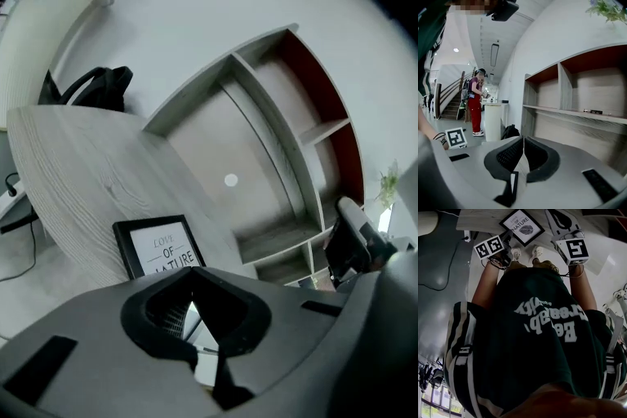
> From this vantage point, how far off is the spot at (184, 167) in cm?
41.7
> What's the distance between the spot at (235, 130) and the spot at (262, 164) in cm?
15.1
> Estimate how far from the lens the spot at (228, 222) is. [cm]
53.8
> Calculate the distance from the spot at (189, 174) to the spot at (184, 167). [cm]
3.2
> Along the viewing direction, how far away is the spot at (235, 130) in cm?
37.7
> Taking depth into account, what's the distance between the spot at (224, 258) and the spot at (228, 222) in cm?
19.6
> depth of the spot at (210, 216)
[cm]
40.9
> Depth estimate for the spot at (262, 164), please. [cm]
41.8
